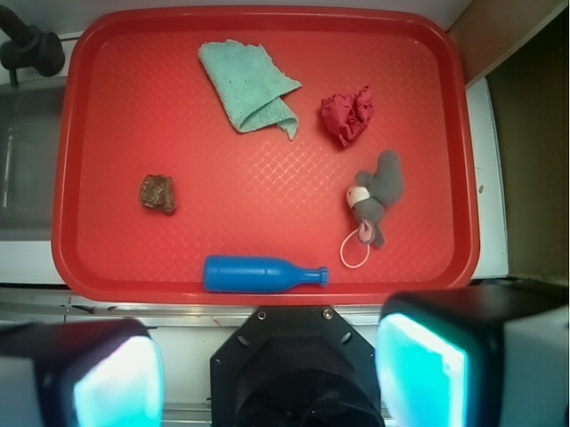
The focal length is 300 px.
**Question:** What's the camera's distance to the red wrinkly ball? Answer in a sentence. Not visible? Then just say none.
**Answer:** The distance between the camera and the red wrinkly ball comes out to 270 millimeters.

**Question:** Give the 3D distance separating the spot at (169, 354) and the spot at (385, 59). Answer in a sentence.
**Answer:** distance from the spot at (169, 354) to the spot at (385, 59) is roughly 377 millimeters

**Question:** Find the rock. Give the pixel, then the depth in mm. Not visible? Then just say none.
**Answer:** (158, 195), 260 millimeters

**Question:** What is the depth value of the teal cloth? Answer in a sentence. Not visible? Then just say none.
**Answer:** In camera coordinates, the teal cloth has a depth of 291 millimeters.

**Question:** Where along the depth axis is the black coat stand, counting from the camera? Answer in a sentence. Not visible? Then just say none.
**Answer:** none

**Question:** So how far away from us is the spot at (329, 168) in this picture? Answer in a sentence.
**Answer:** Looking through the camera, the spot at (329, 168) is about 295 millimeters away.

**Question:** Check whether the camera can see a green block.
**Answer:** no

